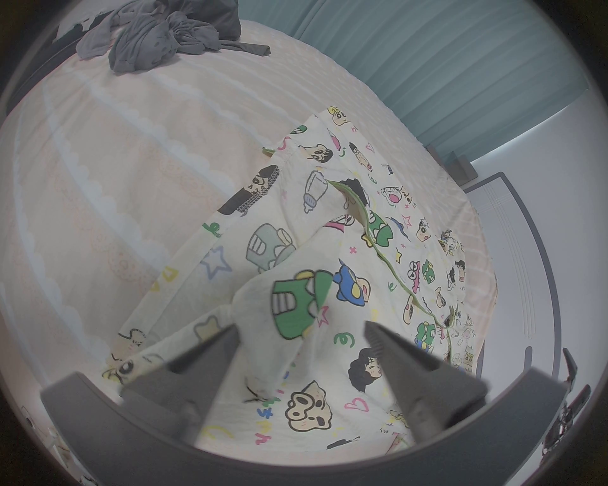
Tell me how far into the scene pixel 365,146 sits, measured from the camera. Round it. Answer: 0.27 metres
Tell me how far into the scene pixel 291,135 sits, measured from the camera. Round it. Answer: 0.18 metres
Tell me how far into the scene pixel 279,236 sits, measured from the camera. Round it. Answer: 0.13 metres
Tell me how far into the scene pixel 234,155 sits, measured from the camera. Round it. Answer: 0.14 metres
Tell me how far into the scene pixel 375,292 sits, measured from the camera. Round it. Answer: 0.17 metres
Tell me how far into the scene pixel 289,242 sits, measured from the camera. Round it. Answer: 0.13 metres
